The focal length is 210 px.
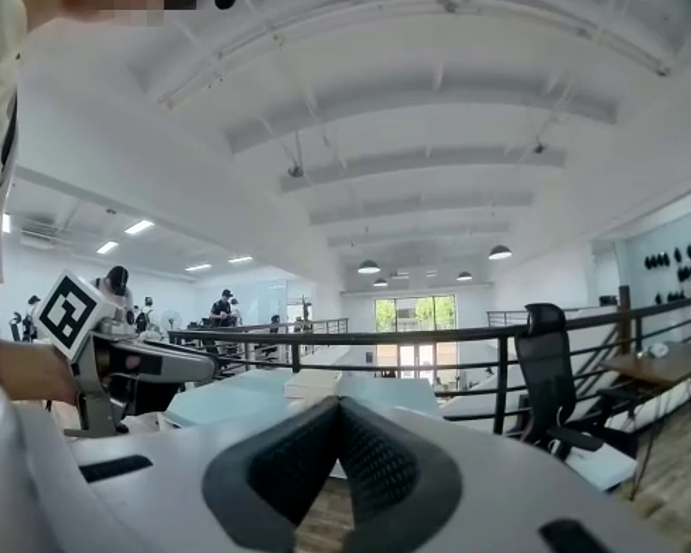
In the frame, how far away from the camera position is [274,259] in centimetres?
398.2

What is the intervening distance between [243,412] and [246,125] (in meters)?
3.26

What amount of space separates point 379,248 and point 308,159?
3.85m

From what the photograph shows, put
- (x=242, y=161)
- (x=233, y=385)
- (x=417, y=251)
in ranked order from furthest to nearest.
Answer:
(x=417, y=251), (x=242, y=161), (x=233, y=385)

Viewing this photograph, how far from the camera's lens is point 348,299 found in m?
6.72

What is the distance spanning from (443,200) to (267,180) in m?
3.83

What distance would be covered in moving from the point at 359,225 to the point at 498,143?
12.281 feet

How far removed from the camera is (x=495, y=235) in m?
5.68

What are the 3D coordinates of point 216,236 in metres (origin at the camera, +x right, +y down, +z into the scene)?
(-1.770, -0.574, 2.680)

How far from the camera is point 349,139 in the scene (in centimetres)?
305.2

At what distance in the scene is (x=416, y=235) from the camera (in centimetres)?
600.0

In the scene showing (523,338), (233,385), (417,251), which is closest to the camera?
(523,338)

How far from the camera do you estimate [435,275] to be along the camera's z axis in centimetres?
662.0

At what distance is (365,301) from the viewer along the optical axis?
669.0 cm

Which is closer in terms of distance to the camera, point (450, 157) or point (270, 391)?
point (270, 391)

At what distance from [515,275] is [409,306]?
3.23 metres

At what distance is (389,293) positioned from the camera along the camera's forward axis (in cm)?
660.6

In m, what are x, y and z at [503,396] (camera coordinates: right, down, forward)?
(1.009, 0.734, 1.047)

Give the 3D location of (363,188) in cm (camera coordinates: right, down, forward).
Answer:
(39.5, -187.9, 444.3)

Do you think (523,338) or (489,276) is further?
(489,276)

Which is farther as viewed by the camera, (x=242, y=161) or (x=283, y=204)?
(x=283, y=204)

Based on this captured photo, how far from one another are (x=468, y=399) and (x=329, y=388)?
8.125ft

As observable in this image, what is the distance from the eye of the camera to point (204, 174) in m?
2.48
